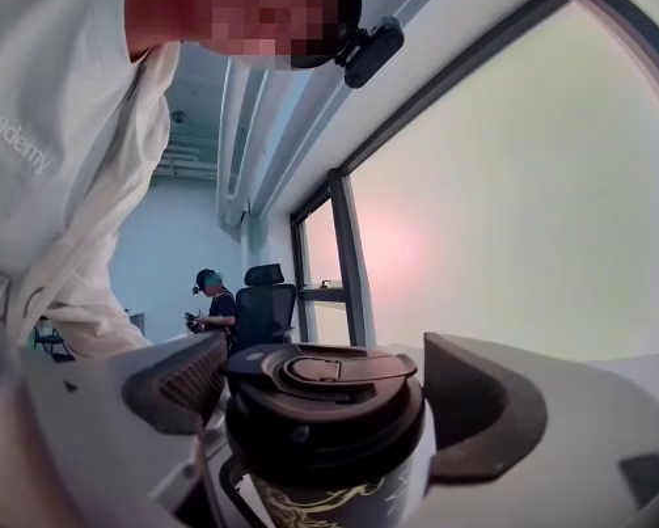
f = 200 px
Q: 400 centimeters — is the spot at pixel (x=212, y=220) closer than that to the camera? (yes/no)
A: Yes.
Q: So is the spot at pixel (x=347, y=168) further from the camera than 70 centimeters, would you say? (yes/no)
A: Yes.
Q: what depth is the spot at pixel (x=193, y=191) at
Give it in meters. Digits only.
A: 2.510
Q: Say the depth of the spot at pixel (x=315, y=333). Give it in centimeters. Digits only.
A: 196.7
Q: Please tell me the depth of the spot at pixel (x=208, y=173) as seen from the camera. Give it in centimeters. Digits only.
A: 239.6
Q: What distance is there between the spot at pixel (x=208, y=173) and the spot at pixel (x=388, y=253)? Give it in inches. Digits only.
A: 107.8
